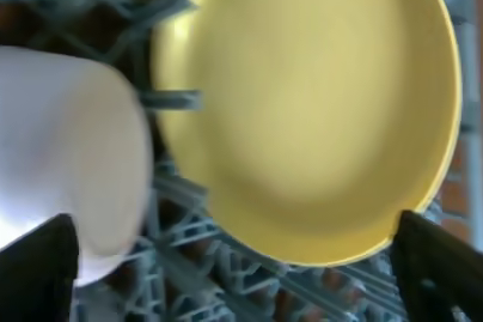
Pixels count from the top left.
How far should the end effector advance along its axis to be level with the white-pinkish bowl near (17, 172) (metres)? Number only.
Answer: 0.05
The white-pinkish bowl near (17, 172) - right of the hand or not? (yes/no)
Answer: No
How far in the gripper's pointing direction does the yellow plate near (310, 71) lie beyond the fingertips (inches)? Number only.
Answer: 6
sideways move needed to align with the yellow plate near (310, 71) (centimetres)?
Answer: 5 right
